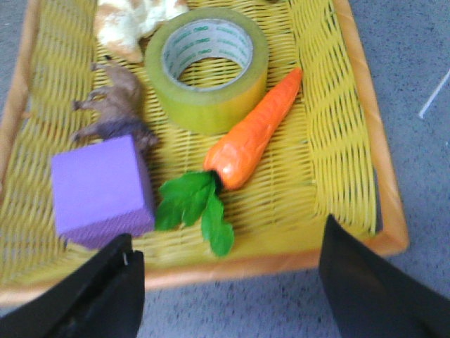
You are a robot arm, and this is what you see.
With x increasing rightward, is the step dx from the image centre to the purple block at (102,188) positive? no
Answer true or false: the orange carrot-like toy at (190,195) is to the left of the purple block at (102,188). false
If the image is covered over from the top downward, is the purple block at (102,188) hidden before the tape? no
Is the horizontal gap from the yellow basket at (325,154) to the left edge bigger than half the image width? yes
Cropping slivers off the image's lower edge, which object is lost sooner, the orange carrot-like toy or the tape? the orange carrot-like toy
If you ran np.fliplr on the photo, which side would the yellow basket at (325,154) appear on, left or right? left
